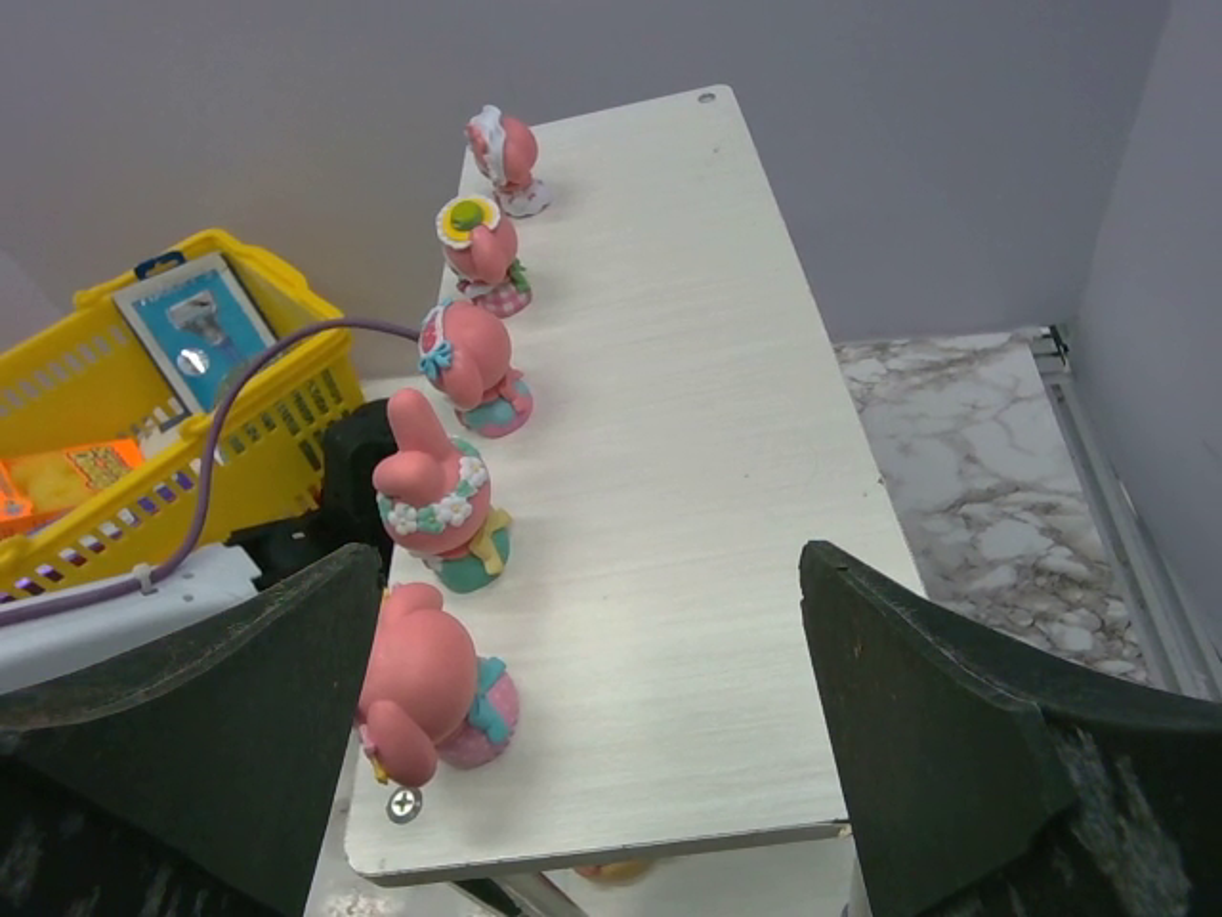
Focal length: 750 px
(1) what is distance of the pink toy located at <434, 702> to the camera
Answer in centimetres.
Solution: 21.1 centimetres
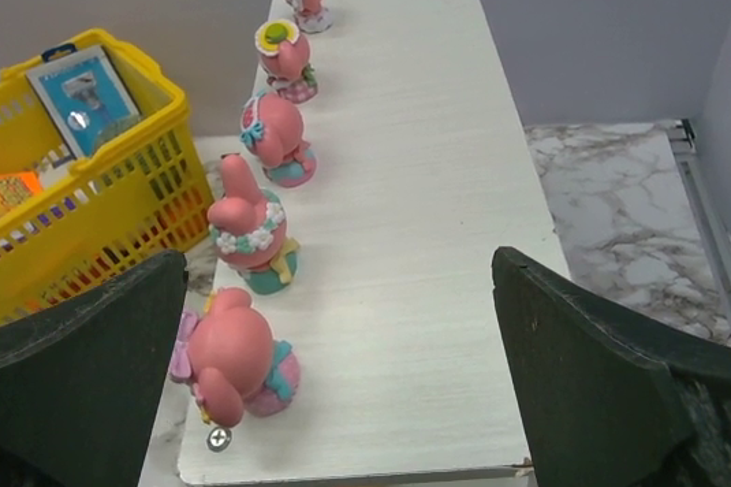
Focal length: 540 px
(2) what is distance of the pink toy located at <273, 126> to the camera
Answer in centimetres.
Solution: 32.5 centimetres
